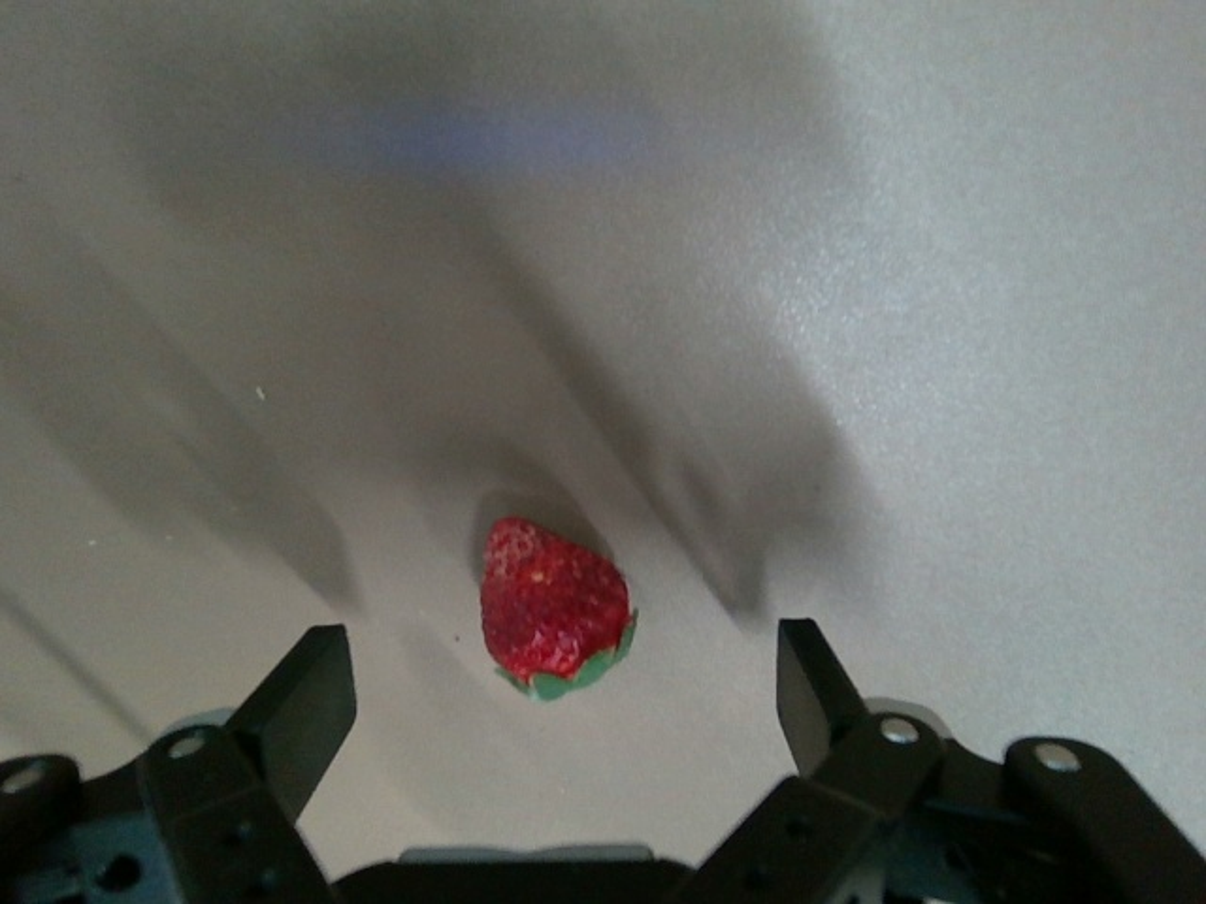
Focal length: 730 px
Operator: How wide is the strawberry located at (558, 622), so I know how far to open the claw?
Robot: around 33 mm
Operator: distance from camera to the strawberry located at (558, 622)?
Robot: around 145 mm
